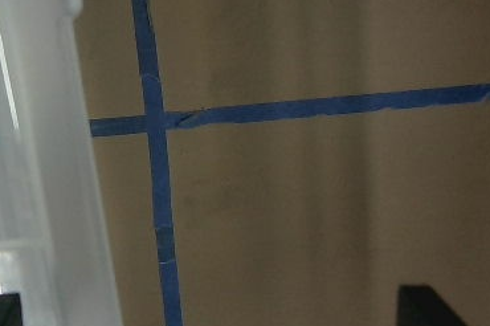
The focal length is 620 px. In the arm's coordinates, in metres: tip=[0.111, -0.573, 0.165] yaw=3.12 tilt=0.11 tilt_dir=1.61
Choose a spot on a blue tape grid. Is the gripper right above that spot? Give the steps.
Blue tape grid: at (152, 123)
Spot straight below the gripper: (181, 121)
Error right in the image ≈ -0.014 m
Error up in the image ≈ -0.001 m
Image right, in the arm's axes = (cos(yaw), sin(yaw)) = (cos(3.12), sin(3.12)) = (-1.000, 0.022)
Image up, in the arm's axes = (-sin(yaw), cos(yaw)) = (-0.022, -1.000)
Move = error right × image right + error up × image up = -0.014 × (-1.000, 0.022) + (-0.001) × (-0.022, -1.000) = (0.014, 0.001) m
Target = tip + move = (0.111, -0.573) + (0.014, 0.001) = (0.125, -0.572) m
Distance to move = √(0.014² + 0.001²) = 0.014 m
Lined up (within 0.02 m)? 0.014 < 0.02, so yes
